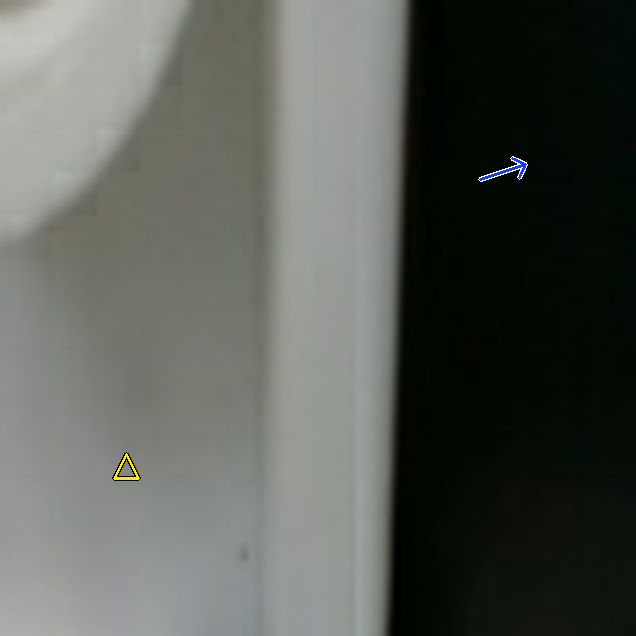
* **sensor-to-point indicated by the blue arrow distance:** 3.2 inches.
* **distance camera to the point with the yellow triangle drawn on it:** 4.0 inches.
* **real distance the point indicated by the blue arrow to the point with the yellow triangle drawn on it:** 1.9 inches.
